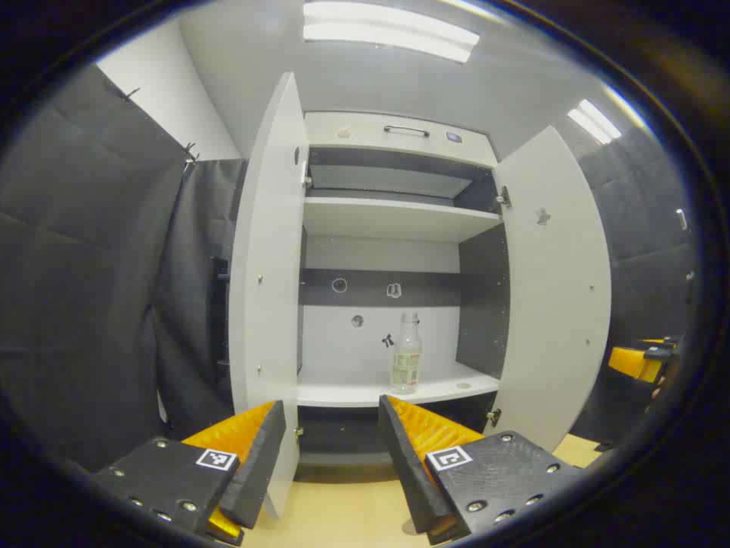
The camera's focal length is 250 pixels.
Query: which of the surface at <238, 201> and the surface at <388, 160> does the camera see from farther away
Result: surface at <238, 201>
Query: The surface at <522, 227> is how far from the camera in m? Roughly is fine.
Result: 0.46
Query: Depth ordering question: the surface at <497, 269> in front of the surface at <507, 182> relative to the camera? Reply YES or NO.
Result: NO.
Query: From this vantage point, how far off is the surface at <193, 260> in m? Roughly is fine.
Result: 0.86
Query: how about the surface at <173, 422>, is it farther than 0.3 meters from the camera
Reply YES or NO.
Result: YES.
